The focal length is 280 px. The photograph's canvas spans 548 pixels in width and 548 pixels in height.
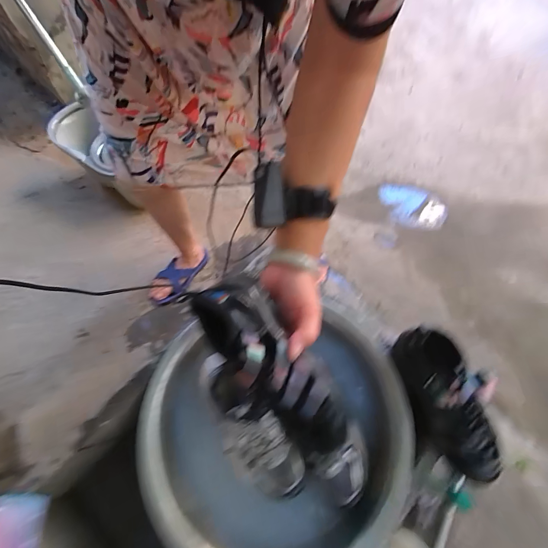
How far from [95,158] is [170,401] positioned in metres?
0.98

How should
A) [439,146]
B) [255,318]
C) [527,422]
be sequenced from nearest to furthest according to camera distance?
[255,318], [527,422], [439,146]

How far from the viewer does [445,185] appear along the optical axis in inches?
53.69

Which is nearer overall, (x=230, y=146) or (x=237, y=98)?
(x=237, y=98)

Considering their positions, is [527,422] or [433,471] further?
[527,422]

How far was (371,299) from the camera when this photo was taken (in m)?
1.07

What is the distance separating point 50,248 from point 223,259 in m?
0.75

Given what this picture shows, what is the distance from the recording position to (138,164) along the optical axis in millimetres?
557

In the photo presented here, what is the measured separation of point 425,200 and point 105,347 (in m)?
1.41

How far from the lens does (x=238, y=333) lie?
27.3 centimetres

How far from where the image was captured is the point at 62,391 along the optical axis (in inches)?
33.95

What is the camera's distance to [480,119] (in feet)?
4.98

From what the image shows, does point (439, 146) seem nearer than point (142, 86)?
No

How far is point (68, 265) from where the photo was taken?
1179 mm

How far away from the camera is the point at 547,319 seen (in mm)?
1089

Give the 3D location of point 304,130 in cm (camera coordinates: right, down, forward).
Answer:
(3.3, -15.8, 30.9)

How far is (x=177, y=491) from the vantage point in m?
0.40

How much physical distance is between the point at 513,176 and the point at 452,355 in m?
1.43

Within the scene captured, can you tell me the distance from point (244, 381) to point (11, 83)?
2548 mm

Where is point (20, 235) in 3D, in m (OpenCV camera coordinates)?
(-1.045, -0.158, 1.159)

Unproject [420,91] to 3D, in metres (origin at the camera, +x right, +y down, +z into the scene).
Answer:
(0.908, -1.124, 1.738)

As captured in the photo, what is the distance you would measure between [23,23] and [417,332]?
175.2 centimetres

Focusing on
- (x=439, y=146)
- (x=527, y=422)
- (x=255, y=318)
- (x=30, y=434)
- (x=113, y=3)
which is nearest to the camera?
(x=255, y=318)
